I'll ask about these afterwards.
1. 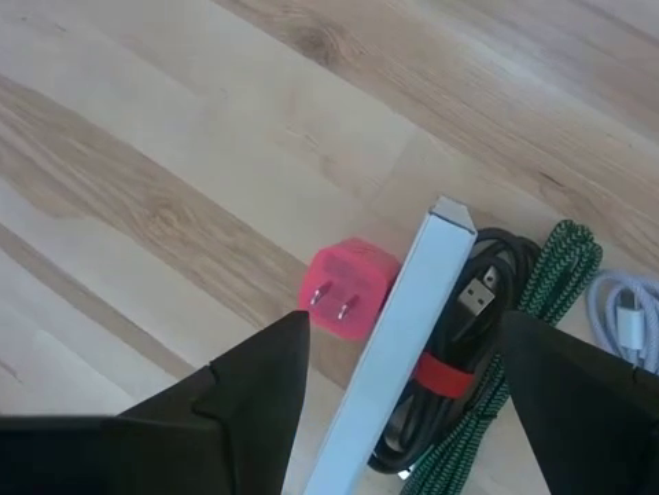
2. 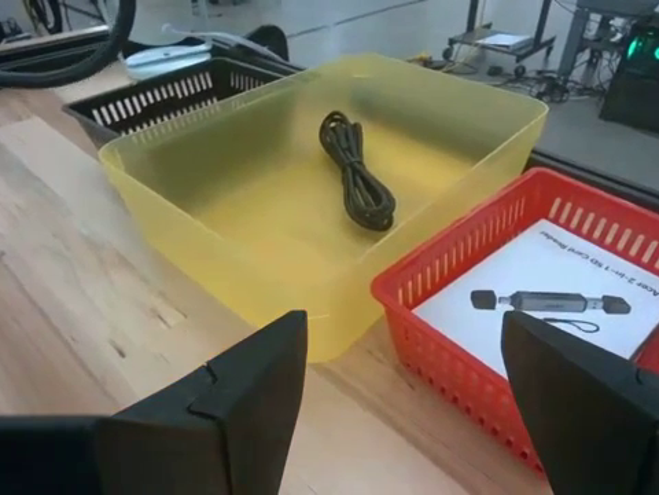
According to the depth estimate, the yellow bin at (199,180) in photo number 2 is 13.3 inches from the camera.
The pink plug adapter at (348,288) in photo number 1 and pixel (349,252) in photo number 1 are 0.6 inches apart.
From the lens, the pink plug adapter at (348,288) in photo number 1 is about 7.2 inches away.
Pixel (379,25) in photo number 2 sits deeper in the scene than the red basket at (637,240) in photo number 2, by 136.7 inches.
